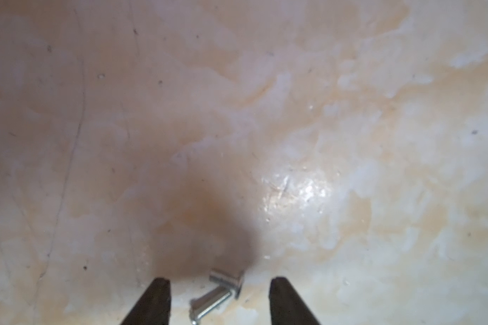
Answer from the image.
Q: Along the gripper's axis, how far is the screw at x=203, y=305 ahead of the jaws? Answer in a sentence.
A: The approach-axis offset between the TCP and the screw at x=203, y=305 is 0.9cm.
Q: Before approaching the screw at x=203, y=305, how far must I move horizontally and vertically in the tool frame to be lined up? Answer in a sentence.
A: To center the screw at x=203, y=305 on the tool axis, the gripper moves 0.6cm to the left and 2.2cm down.
